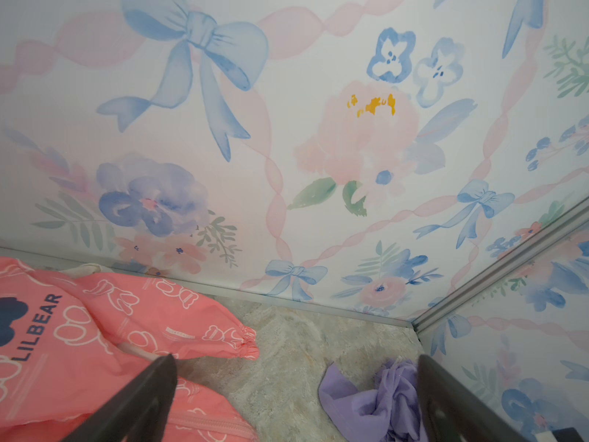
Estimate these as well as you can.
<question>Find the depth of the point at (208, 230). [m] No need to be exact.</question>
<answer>about 0.43 m</answer>
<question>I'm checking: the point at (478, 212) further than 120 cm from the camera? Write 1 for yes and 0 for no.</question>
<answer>0</answer>
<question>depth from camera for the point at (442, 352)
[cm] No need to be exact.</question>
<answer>about 73 cm</answer>
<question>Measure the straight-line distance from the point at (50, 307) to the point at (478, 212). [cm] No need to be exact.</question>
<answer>about 70 cm</answer>
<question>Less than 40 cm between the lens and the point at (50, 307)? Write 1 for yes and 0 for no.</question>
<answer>1</answer>
